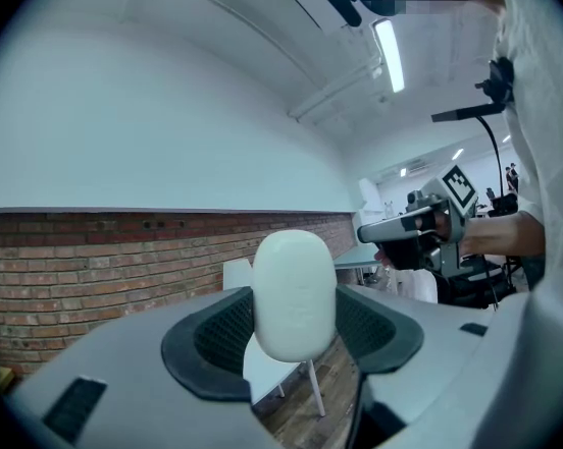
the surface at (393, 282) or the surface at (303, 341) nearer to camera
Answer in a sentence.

The surface at (303, 341) is in front.

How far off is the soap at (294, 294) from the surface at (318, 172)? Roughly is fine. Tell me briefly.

About 2.08 m, straight-line.

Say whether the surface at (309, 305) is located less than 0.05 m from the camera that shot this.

no

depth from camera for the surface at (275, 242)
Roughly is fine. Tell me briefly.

Looks like 0.10 m.

